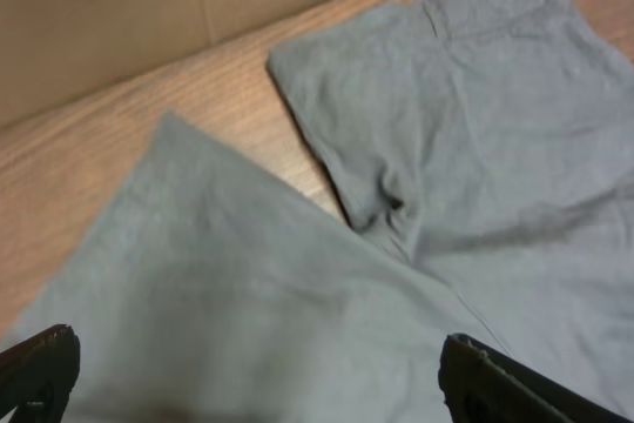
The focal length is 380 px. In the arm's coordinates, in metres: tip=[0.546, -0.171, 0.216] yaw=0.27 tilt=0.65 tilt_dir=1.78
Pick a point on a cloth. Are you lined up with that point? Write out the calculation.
Cloth: pixel (254, 313)
Where the gripper would land if lowered vertically: (248, 304)
Error right in the image ≈ 0.005 m
Error up in the image ≈ -0.007 m
Image right, in the arm's axes = (cos(yaw), sin(yaw)) = (cos(0.27), sin(0.27)) = (0.964, 0.267)
Image up, in the arm's axes = (-sin(yaw), cos(yaw)) = (-0.267, 0.964)
Move = error right × image right + error up × image up = 0.005 × (0.964, 0.267) + (-0.007) × (-0.267, 0.964) = (0.007, -0.005) m
Target = tip + move = (0.546, -0.171) + (0.007, -0.005) = (0.553, -0.176) m
Length of the move = √(0.007² + (-0.005)²) = 0.009 m
Lined up (within 0.02 m)? 0.009 < 0.02, so yes
